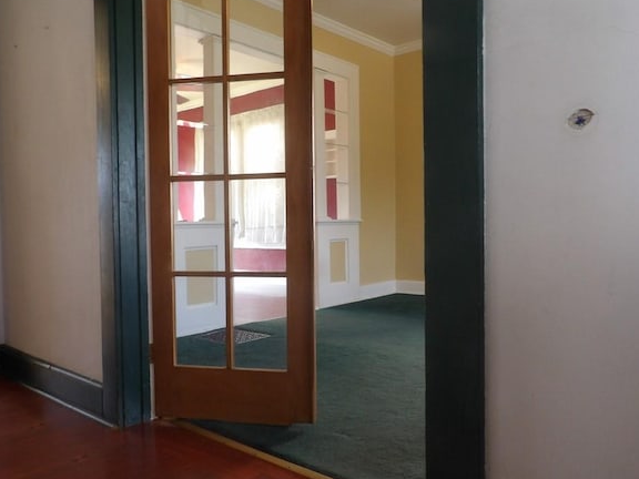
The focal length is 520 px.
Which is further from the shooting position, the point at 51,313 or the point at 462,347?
the point at 51,313

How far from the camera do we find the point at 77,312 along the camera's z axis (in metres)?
2.18

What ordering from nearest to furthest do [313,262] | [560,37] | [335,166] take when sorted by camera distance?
1. [560,37]
2. [313,262]
3. [335,166]

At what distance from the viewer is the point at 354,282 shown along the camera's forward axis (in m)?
5.10

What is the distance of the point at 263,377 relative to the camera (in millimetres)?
1889

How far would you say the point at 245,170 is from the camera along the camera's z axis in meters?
1.97

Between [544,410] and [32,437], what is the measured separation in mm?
1746

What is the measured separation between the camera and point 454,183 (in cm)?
113

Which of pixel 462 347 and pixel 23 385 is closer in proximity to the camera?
pixel 462 347

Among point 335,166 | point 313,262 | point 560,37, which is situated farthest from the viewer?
point 335,166

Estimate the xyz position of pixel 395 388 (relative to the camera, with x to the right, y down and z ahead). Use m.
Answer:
(0.35, 0.68, 2.34)

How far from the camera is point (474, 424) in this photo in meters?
1.12

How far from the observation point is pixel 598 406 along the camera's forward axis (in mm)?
987

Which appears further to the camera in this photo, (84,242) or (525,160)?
(84,242)

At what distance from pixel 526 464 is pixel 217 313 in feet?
4.01

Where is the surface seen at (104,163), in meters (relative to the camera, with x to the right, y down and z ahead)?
(-0.81, -0.29, 1.95)

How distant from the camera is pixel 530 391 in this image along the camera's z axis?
42.0 inches

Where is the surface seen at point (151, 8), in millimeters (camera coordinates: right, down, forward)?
(-640, -880, 1978)

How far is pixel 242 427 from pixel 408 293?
385cm

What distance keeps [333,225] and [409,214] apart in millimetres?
1069

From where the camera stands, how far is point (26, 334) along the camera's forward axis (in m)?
2.56

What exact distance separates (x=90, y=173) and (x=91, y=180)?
0.10ft

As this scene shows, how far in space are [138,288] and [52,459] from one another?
0.64 meters
